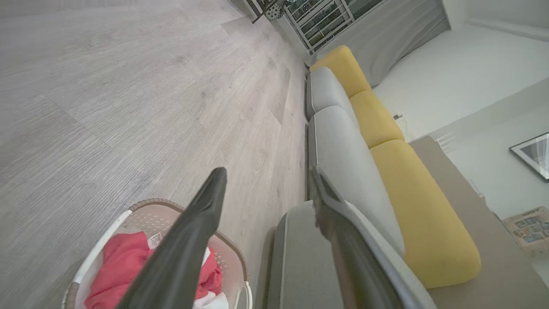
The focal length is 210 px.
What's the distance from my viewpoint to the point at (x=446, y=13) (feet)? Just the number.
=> 10.4
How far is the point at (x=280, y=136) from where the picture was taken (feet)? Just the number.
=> 4.5
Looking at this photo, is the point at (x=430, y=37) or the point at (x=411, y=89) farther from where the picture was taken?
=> point at (x=430, y=37)
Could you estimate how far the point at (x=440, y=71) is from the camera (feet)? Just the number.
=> 9.1
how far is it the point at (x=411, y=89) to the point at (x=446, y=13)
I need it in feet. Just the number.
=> 5.3
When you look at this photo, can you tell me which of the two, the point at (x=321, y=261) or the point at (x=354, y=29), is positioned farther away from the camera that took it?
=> point at (x=354, y=29)
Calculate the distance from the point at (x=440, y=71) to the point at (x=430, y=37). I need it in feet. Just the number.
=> 3.2
